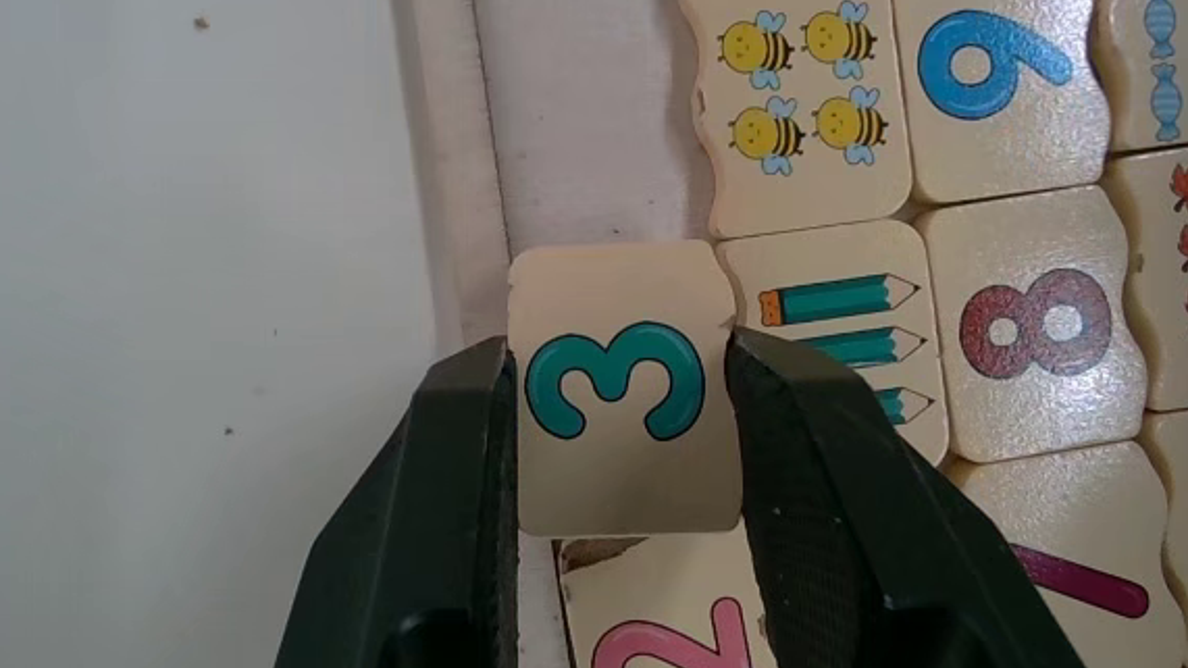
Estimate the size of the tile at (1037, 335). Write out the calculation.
Physical size ≈ 3.4 cm
Opposite edges: (1015, 197), (1055, 448)
Size in pixels = √((1055 − 1015)² + (448 − 197)²) = 254 px
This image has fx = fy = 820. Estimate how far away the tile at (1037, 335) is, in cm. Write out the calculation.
Depth = focal length × physical size ÷ size in pixels = 820 × 3.4 ÷ 254 = 11.0 cm
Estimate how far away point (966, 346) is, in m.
0.109
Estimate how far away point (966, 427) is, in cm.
10.9
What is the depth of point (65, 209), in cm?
11.2
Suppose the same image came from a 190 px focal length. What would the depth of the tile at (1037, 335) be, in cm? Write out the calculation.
Depth = focal length × physical size ÷ size in pixels = 190 × 3.4 ÷ 254 = 2.5 cm
